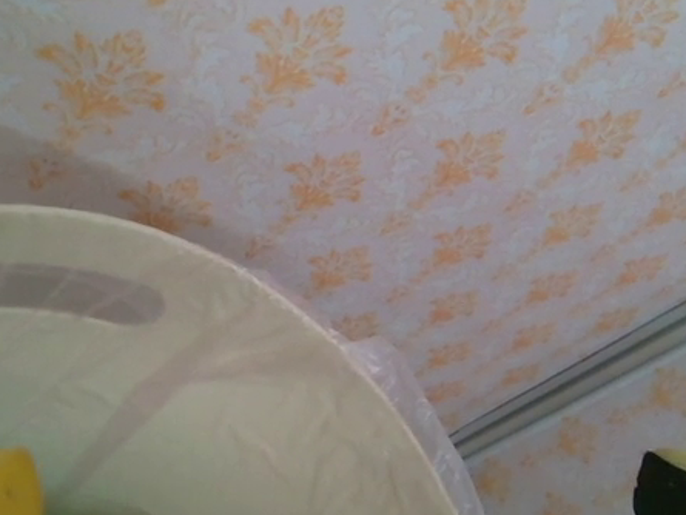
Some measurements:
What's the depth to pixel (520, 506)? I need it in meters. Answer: 0.756
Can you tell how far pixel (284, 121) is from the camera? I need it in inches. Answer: 12.7
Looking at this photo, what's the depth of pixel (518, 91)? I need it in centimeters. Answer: 35.3
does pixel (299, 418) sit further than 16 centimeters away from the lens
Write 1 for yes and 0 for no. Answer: 1
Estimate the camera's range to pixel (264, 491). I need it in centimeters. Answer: 28.4
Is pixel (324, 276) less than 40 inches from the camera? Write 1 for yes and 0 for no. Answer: 1
